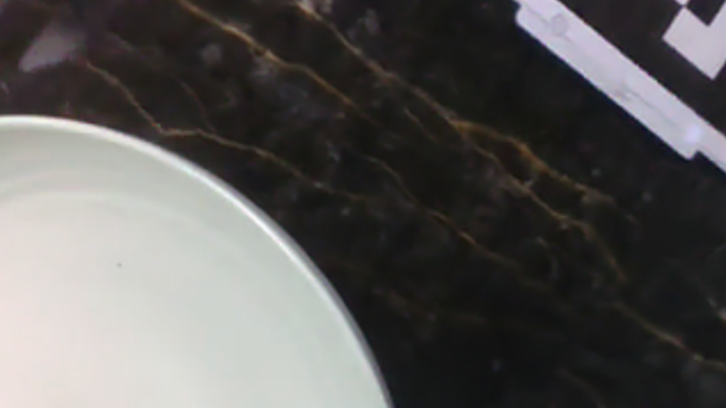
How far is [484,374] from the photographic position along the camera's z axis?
46.8 centimetres

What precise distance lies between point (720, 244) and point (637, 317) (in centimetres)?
5.4

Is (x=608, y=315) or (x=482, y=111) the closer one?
(x=482, y=111)

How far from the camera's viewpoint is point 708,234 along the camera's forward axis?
486 mm

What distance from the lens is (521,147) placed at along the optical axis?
1.478 ft

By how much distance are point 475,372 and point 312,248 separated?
9.8cm

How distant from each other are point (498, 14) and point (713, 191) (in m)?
0.139

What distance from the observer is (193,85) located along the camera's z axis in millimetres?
408

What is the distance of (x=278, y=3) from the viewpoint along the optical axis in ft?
1.346

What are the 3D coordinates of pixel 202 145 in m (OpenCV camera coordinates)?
(-0.063, -0.023, 0.412)

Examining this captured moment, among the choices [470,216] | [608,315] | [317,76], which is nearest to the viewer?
[317,76]

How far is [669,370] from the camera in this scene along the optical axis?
0.495 meters

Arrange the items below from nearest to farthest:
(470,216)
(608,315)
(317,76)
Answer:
(317,76) < (470,216) < (608,315)

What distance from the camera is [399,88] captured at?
0.430 m

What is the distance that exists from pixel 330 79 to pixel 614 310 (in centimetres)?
17.6

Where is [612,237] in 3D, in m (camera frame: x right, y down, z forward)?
(0.115, 0.015, 0.472)

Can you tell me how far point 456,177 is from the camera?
445 mm

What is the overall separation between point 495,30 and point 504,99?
0.097ft

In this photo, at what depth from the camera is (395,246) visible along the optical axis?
0.444 meters

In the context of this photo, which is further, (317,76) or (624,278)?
(624,278)

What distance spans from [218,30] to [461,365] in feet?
0.595

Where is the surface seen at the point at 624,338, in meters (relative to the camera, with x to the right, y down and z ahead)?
(0.124, 0.064, 0.485)
